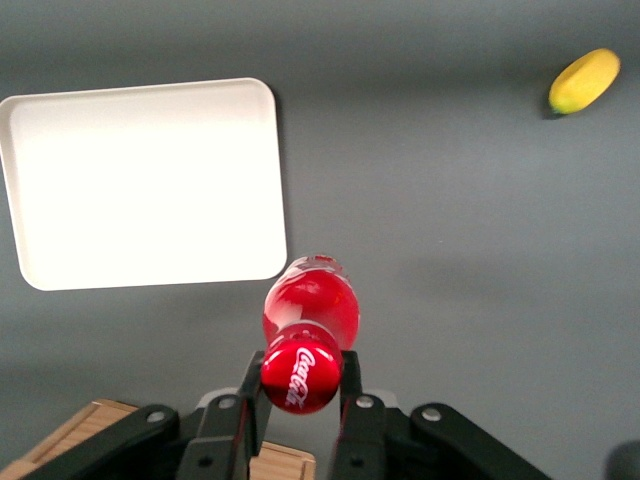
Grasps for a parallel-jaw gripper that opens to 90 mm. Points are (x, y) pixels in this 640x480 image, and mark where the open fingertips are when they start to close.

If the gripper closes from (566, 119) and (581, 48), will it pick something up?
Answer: Yes

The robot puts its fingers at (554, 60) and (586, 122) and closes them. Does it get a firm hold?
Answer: Yes

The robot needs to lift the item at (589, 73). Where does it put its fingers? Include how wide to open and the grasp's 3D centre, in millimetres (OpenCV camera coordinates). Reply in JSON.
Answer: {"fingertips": [[558, 68], [596, 101]], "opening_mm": 65, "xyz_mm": [317, -195, 478]}

